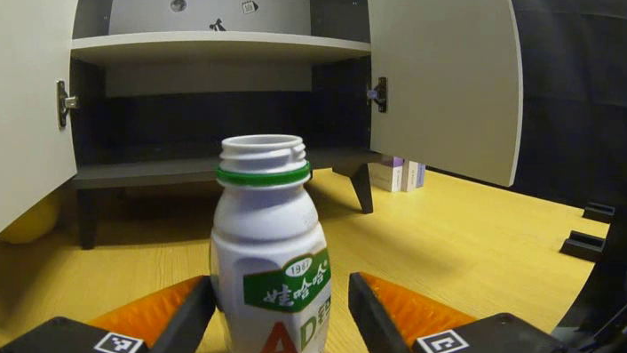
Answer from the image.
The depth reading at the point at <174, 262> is thirty-five centimetres.
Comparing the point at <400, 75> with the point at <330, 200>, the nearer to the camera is the point at <400, 75>.
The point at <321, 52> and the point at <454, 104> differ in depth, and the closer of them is the point at <454, 104>.
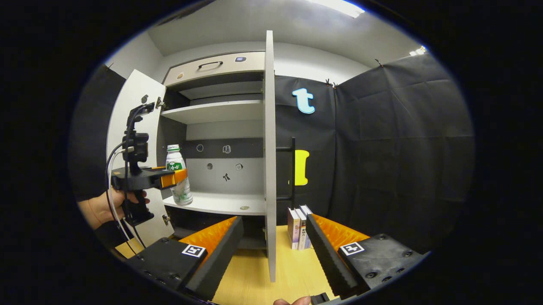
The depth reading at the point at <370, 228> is sixty-five centimetres.
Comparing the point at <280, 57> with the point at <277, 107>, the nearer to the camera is the point at <277, 107>.
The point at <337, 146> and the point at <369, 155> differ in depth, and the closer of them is the point at <369, 155>.
